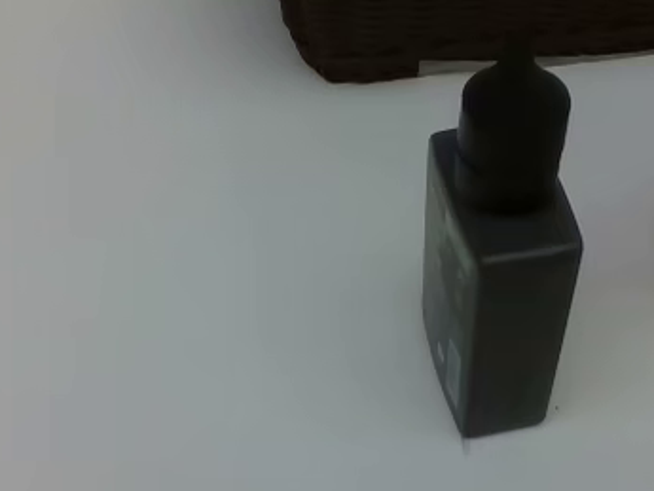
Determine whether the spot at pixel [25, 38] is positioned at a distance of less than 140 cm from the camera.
Yes.
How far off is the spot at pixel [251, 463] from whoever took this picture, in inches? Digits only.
16.6
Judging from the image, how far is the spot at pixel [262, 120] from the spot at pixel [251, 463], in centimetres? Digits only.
18.8
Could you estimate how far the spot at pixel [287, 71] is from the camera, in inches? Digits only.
22.5
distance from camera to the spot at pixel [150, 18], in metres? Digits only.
0.603
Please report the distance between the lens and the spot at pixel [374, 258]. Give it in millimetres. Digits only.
488
